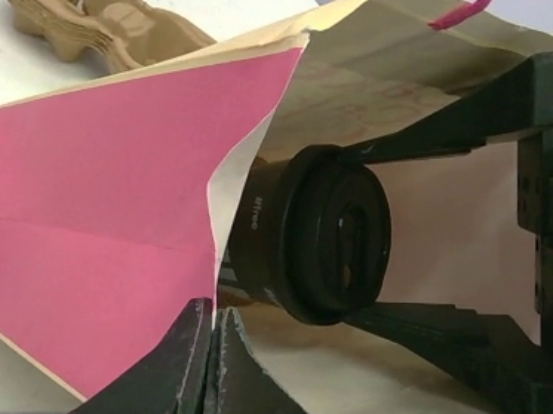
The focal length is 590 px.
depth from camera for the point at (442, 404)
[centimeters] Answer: 23.1 cm
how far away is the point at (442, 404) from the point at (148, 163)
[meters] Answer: 0.150 m
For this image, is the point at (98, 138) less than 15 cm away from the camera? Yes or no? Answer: no
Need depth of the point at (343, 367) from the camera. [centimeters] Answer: 27.8 cm
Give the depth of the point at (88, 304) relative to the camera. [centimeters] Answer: 18.9 cm
